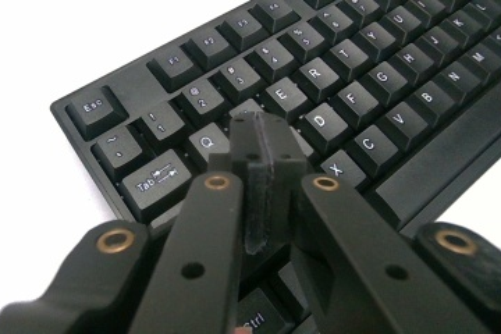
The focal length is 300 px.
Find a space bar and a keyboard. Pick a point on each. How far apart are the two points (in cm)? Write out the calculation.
Space bar: at (404, 192), depth: about 11.2 cm
Keyboard: at (390, 78), depth: about 13.0 cm
Offset in the image plane: about 4.8 cm
Depth offset = 13.0 - 11.2 = 1.8 cm
Straight-line distance = sqrt(offset in the image plane^2 + depth offset^2) = sqrt(4.8^2 + 1.8^2) = 5.1 cm
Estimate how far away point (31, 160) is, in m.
0.130
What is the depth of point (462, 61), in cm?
13.9
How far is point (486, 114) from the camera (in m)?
0.128
